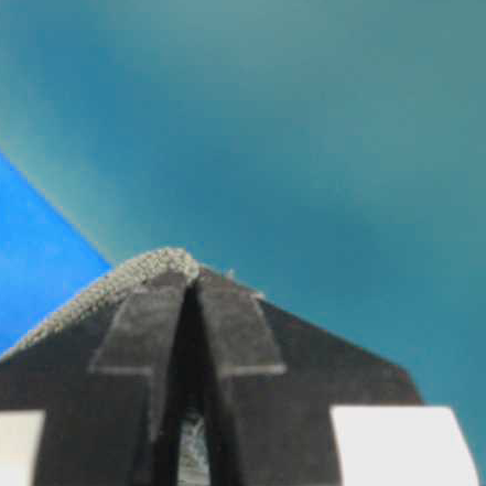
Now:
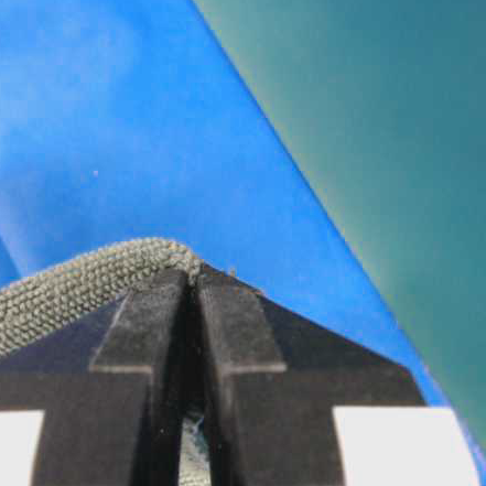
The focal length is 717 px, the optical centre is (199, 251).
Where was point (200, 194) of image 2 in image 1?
[4, 255]
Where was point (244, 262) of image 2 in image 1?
[37, 285]
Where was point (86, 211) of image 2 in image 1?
out of view
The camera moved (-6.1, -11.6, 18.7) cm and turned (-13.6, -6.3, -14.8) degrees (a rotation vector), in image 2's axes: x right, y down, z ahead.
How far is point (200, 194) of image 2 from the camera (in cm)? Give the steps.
Same point in image 1: (4, 255)
Lens distortion: small
With the camera's turn undone = (4, 255) rotated by (13.6, 6.3, 14.8) degrees = (108, 44)
Shift in y = 44 - 194 = -150 px
Pixels from centre = 44 - 251 = -207 px
Depth = (focal length · move down - pixels from centre · move ahead) / shift = (717 · (-11.6) - (-207) · 18.7) / (-150) = (-8317.2 - (-3870.9)) / (-150) = -4446.3 / (-150) = 29.6 cm
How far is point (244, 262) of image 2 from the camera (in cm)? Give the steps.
Same point in image 1: (37, 285)
Lens distortion: small
With the camera's turn undone = (37, 285) rotated by (13.6, 6.3, 14.8) degrees = (134, 83)
Shift in y = 83 - 262 = -179 px
Pixels from centre = 83 - 251 = -168 px
Depth = (focal length · move down - pixels from centre · move ahead) / shift = (717 · (-11.6) - (-168) · 18.7) / (-179) = (-8317.2 - (-3141.6)) / (-179) = -5175.6 / (-179) = 28.9 cm
